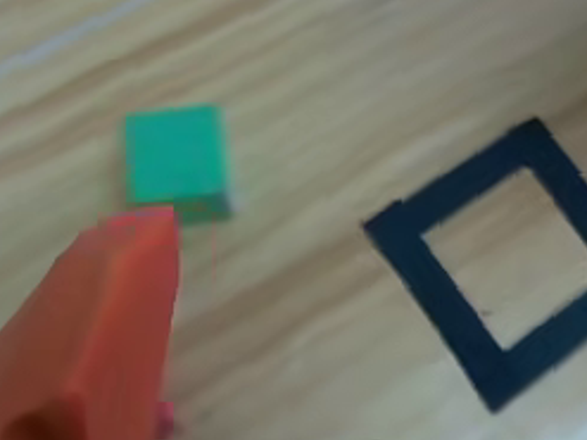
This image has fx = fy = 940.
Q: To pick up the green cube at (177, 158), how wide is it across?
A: My estimate is 4.2 cm.
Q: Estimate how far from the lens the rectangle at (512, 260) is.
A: That's 42.9 cm.
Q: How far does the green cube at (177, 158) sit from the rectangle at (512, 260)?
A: Looks like 15.6 cm.
